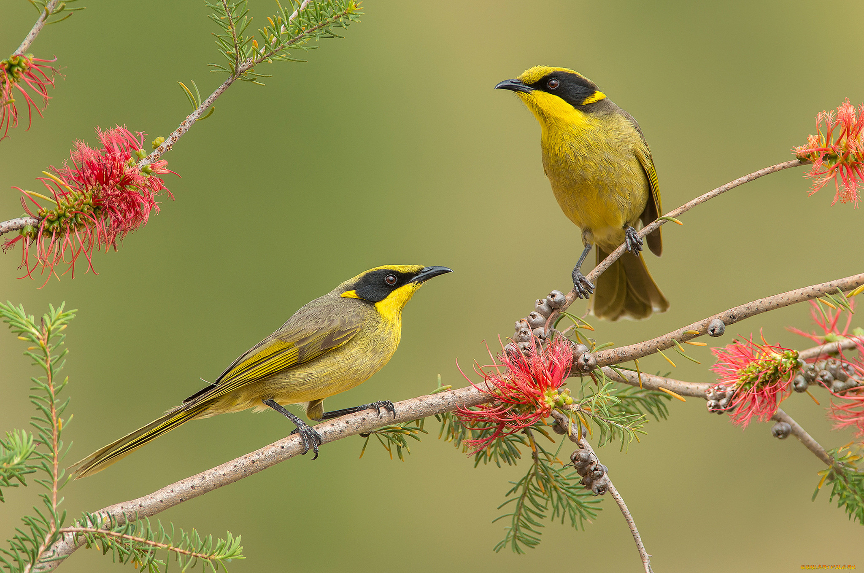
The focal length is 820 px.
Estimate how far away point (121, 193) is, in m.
0.261
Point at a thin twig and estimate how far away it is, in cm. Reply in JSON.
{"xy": [674, 213], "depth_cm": 30.8}
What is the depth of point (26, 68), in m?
0.238
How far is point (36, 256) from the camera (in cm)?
25.7
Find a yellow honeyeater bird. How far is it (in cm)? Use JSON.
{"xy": [301, 361], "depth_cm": 38.2}
